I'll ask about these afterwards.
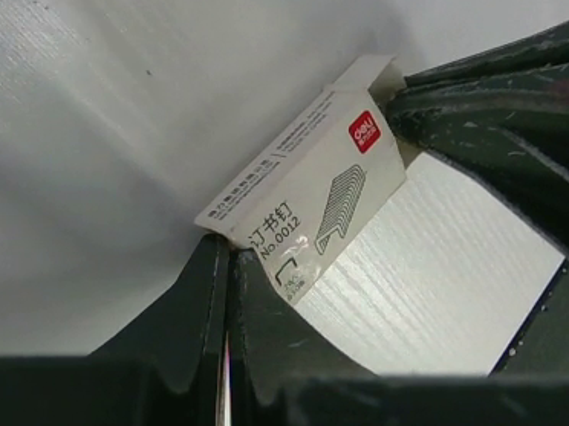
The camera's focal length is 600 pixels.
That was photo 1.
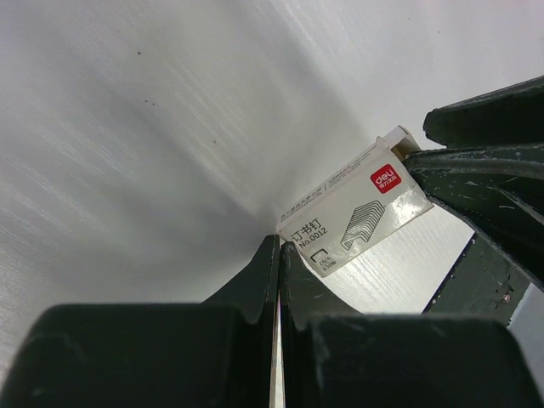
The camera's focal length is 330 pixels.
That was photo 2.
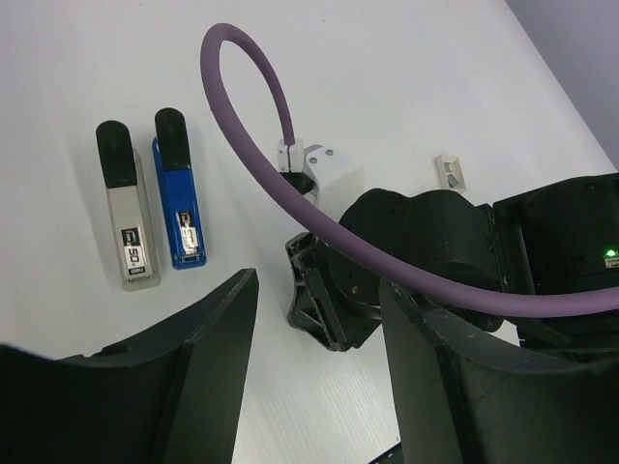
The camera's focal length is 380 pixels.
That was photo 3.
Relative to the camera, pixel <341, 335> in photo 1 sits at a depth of 19 cm.
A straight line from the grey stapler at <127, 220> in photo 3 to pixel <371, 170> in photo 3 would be 29 cm long.
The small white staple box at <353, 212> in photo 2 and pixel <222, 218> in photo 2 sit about 5 cm from each other.
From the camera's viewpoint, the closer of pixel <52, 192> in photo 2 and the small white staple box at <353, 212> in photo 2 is pixel <52, 192> in photo 2.
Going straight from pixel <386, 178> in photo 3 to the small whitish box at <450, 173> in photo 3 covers 10 cm.
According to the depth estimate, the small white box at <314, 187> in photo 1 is 15 cm from the camera.
